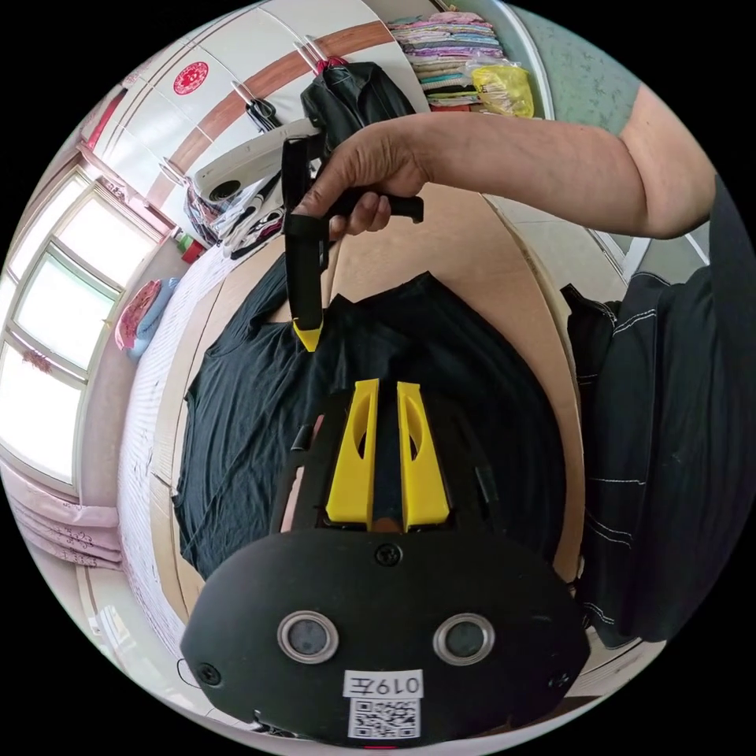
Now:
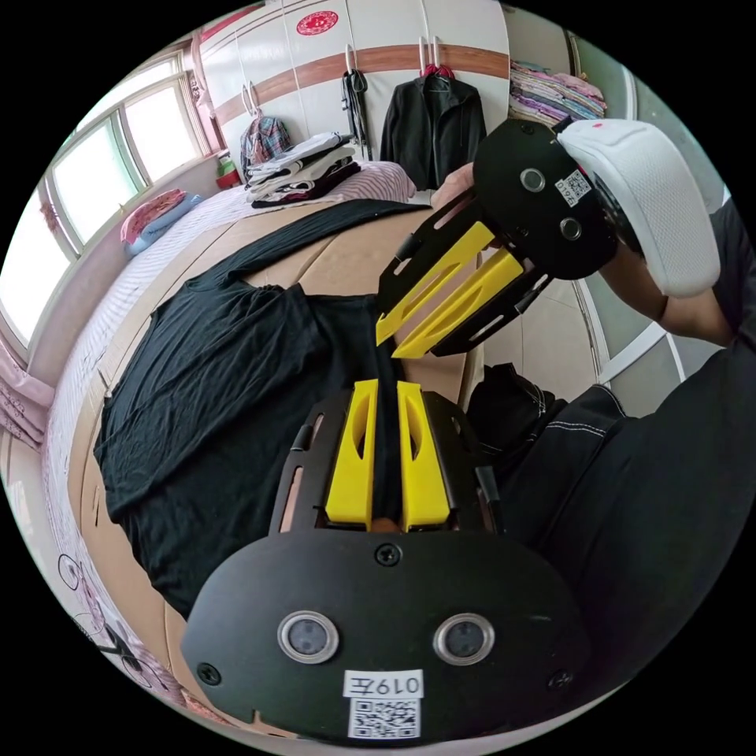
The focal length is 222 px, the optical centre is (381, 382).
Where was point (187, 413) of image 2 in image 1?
[278, 478]
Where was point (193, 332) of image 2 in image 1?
[241, 394]
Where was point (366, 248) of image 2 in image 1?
[380, 237]
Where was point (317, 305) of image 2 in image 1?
[372, 307]
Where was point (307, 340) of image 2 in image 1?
[384, 344]
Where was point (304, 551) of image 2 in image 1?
on the gripper
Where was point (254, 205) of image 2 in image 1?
[233, 256]
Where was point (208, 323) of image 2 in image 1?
[254, 378]
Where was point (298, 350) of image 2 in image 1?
[380, 358]
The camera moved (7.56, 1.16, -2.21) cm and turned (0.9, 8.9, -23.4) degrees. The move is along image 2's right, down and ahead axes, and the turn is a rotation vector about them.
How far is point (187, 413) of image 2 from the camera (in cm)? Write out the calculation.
Same point in image 1: (278, 478)
Lens distortion: too large to triangulate
Estimated depth: about 24.7 cm
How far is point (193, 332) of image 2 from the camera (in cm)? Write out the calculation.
Same point in image 1: (241, 394)
Lens distortion: too large to triangulate
Estimated depth: about 32.9 cm
